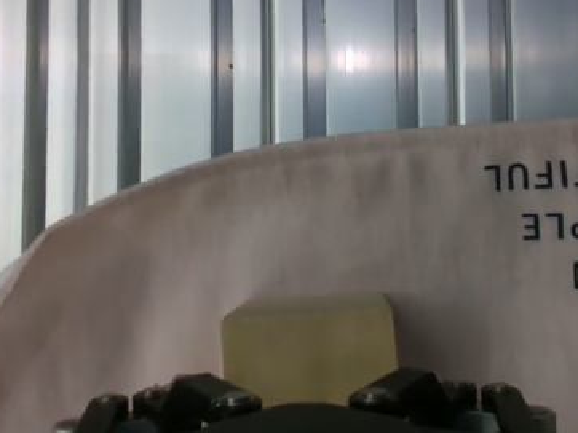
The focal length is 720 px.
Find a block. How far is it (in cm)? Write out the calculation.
Location: (307, 345)
Edge pixels: (224, 358), (394, 345)
Span in pixels = sqrt((394 - 224)^2 + (358 - 345)^2) = 170 px
Actual span: about 5.7 cm
Depth = focal length * actual span / span in pixels = 720 * 5.7 / 170 = 24.1 cm
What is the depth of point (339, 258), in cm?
29.9
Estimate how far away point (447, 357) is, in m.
0.30
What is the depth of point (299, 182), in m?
0.30
